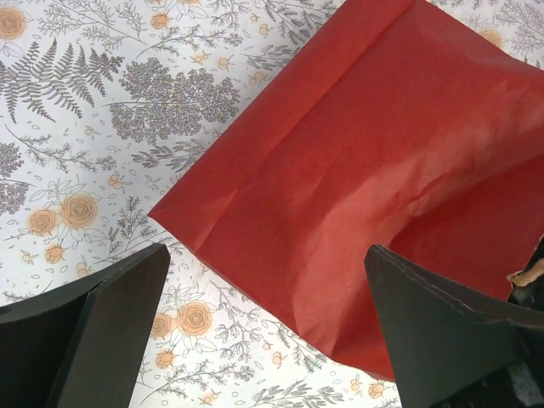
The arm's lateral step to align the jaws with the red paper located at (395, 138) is 10.3 centimeters to the right.
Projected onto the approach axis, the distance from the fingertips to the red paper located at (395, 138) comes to 13.3 centimeters.
